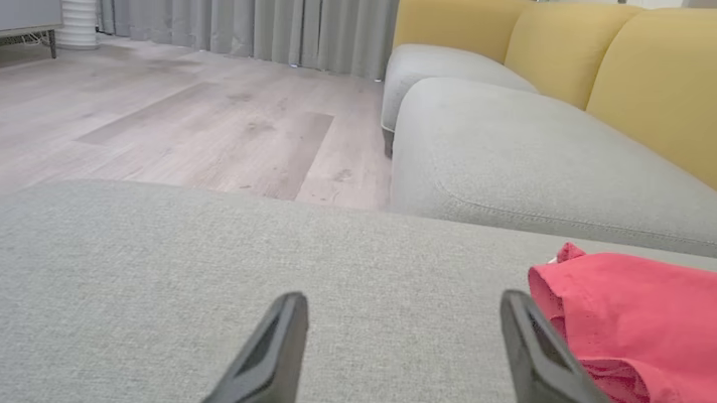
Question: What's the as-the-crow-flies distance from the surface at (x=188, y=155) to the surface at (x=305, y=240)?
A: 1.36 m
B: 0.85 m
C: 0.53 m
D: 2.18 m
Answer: A

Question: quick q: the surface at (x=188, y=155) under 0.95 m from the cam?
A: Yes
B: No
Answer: B

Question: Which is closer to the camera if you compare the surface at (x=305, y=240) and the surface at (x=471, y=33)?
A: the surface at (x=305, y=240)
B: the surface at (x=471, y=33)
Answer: A

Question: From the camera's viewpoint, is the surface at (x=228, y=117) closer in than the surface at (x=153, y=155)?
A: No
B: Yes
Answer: A

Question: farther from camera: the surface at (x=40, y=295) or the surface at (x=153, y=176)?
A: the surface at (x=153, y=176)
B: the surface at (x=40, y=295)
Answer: A

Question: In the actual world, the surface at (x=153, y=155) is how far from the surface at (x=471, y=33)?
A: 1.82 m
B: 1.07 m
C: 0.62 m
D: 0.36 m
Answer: A

